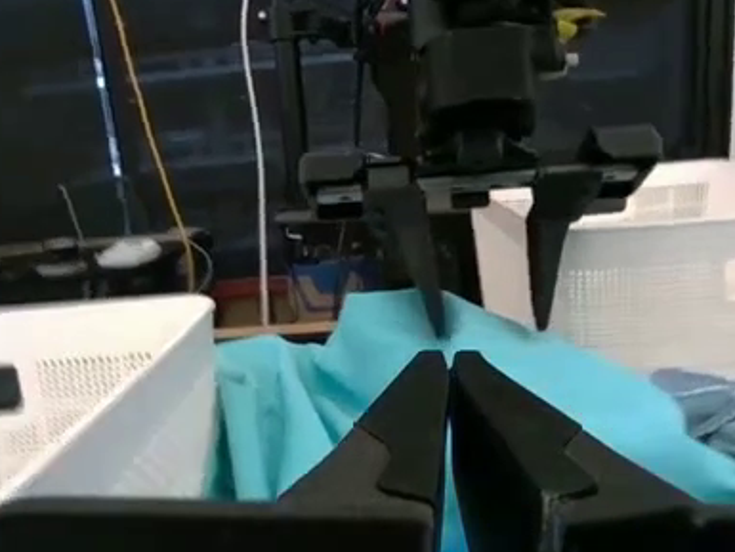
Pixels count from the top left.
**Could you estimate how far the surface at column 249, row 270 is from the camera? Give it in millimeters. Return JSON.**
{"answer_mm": 3088}

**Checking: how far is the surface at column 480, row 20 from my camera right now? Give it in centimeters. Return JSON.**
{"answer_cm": 31.2}

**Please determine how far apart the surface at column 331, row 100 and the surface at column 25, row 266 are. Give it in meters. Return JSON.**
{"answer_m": 1.366}

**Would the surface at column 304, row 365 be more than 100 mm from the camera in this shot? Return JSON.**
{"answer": true}

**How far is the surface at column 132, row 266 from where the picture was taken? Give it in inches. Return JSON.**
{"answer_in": 78.6}

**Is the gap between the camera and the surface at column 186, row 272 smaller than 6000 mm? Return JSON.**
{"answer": true}

